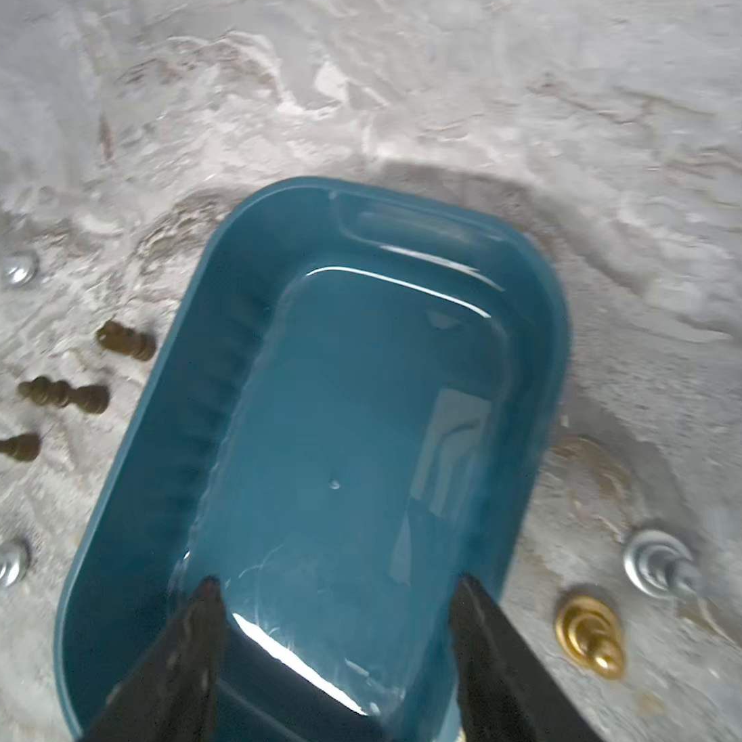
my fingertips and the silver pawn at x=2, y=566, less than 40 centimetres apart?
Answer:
yes
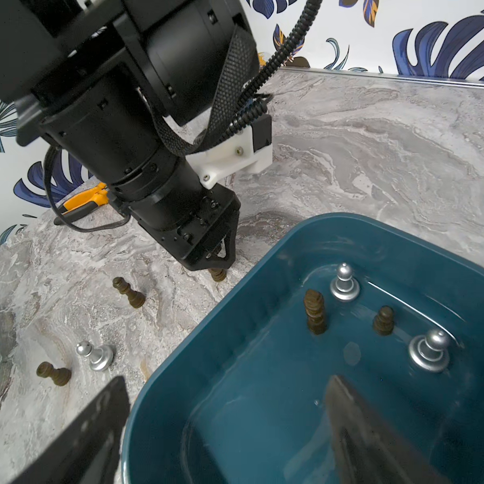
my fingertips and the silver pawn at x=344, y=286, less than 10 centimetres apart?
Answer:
no
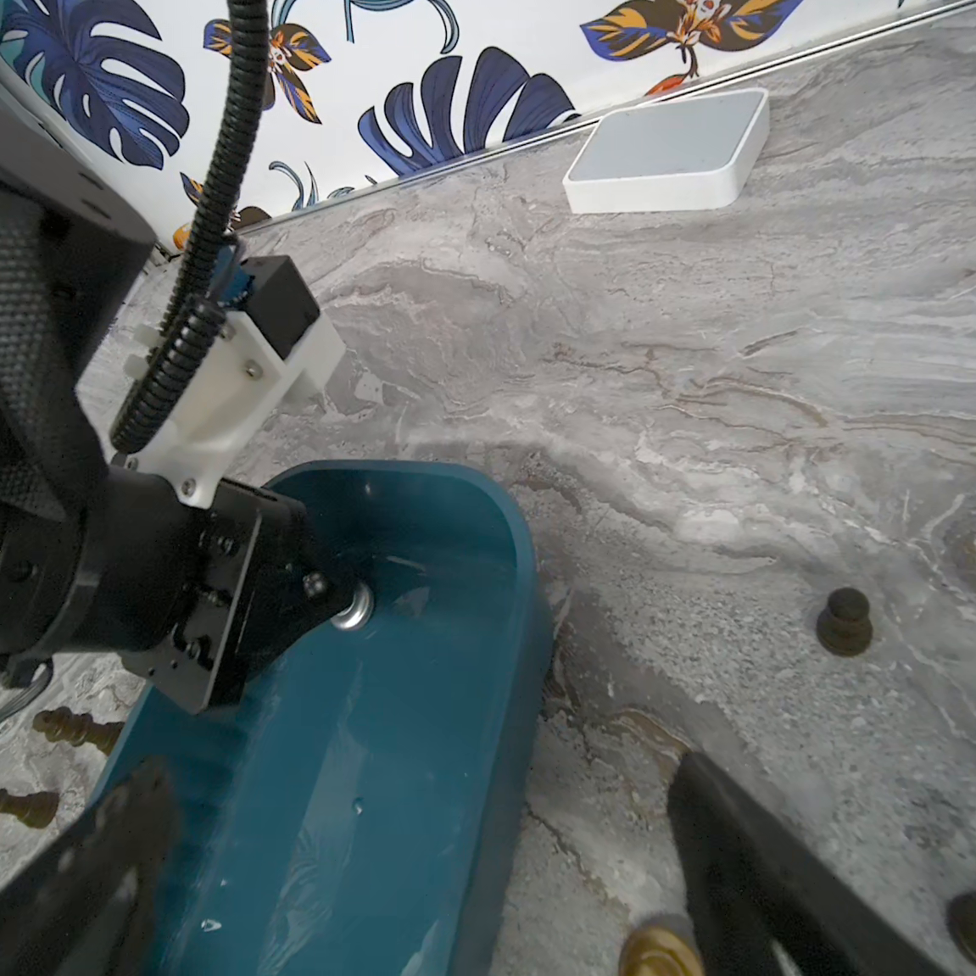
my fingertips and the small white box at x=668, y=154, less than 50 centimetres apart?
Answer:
yes
